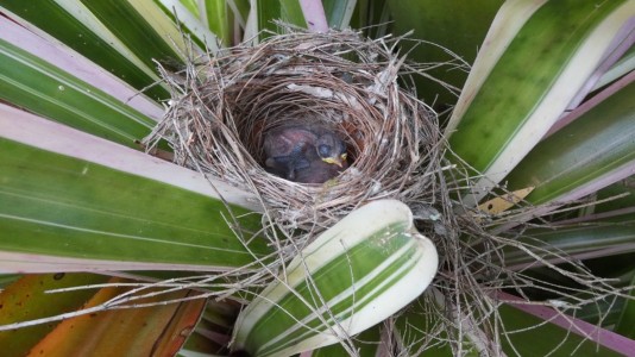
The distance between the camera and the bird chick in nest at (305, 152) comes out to 15.9 inches.
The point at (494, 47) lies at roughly 12.0 inches from the camera.
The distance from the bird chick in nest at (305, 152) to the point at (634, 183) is 5.7 inches.
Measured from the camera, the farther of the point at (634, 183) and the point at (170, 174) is the point at (634, 183).
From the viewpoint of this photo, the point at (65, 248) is 9.9 inches away.
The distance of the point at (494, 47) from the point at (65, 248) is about 6.2 inches.
